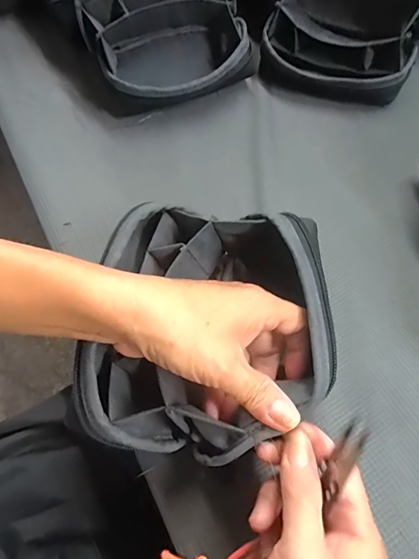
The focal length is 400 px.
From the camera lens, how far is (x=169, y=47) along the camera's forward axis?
45.0cm

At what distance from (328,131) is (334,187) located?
0.069 metres

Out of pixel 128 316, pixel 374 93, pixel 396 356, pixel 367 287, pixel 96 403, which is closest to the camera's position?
pixel 128 316

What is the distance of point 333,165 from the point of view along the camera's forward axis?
1.308 ft

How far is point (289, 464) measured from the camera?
20.4 centimetres

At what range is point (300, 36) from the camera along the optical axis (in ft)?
1.374

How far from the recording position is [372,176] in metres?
0.393

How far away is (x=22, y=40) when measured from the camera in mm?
540

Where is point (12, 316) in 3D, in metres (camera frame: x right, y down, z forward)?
(-0.098, 0.018, 0.205)

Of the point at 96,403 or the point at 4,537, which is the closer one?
the point at 96,403

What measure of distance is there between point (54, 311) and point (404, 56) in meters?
0.423

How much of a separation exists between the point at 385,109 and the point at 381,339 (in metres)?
0.264

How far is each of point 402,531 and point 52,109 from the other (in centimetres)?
51.9

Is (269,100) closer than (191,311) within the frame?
No

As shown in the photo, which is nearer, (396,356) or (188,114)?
(396,356)

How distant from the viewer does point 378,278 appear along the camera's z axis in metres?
0.364

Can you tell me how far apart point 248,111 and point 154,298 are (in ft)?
1.071

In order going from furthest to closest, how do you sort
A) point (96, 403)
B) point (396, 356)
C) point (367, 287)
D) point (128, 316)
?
1. point (367, 287)
2. point (396, 356)
3. point (96, 403)
4. point (128, 316)

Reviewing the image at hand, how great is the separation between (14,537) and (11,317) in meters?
0.272

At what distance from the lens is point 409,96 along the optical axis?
434 mm

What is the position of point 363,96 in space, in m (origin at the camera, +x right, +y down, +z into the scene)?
(0.175, -0.206, 0.431)

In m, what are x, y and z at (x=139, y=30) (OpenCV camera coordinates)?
(-0.075, -0.269, 0.424)

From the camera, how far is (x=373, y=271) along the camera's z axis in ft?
1.206
